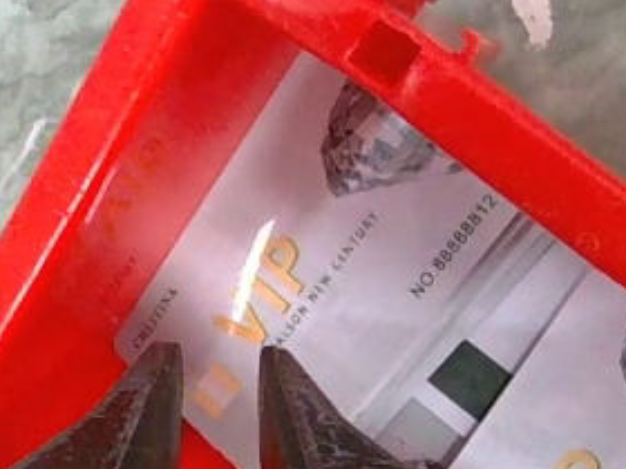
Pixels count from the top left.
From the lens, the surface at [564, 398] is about 182 millimeters away.
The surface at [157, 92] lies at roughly 126 millimeters from the camera.
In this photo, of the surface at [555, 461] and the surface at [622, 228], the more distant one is the surface at [555, 461].
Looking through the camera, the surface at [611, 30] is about 179 millimeters away.
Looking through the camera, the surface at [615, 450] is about 181 millimeters away.
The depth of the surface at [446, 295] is 180 millimeters.
